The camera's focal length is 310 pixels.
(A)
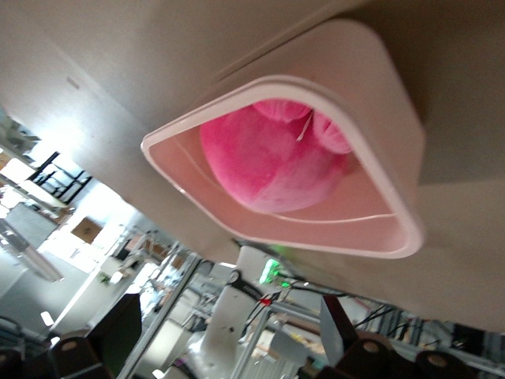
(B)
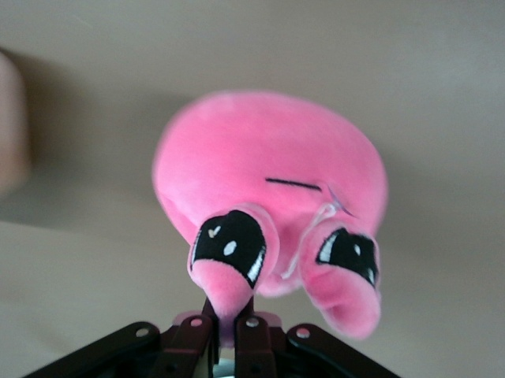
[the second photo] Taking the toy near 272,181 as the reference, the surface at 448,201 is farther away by 0.266 metres.
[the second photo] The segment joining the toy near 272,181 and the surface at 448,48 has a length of 0.349 metres.
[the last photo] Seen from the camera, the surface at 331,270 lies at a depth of 0.151 metres.
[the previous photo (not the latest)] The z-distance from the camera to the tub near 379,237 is 0.342 metres.
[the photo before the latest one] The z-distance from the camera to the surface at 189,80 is 0.482 metres.
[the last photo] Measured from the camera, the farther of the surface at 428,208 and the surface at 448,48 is the surface at 428,208.
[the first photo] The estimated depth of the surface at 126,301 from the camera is 0.138 metres.
